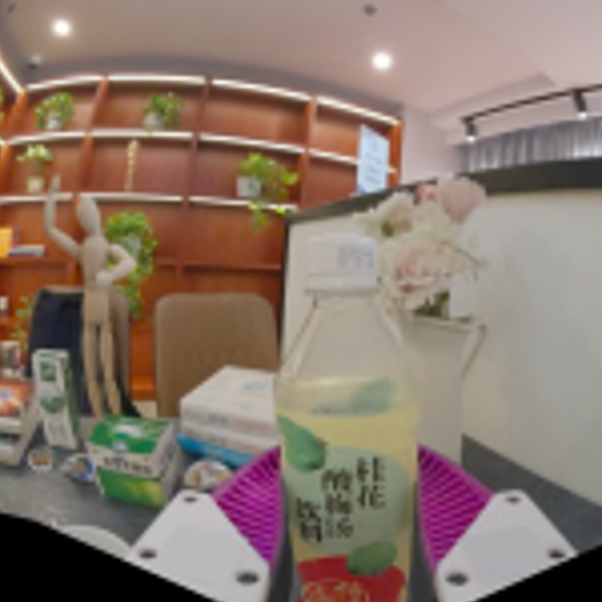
Are the camera and the red-and-green label at (351, 531) separated by more than 20 cm?
(A) No
(B) Yes
A
what depth is pixel (531, 347) at
(A) 23.8 cm
(B) 64.0 cm
(C) 14.6 cm
(D) 39.1 cm
D
dist the red-and-green label at (351, 531) to pixel (559, 54)?
(A) 516.8 cm
(B) 1092.0 cm
(C) 2307.1 cm
(D) 244.6 cm
D
From this vantage point, how far off is pixel (559, 54)?
(A) 122.7 cm
(B) 62.4 cm
A
camera distance: pixel (471, 415) less than pixel (575, 519)?
(A) Yes
(B) No
B
Is pixel (166, 282) in excess of 100 cm from the lens?
(A) Yes
(B) No
A
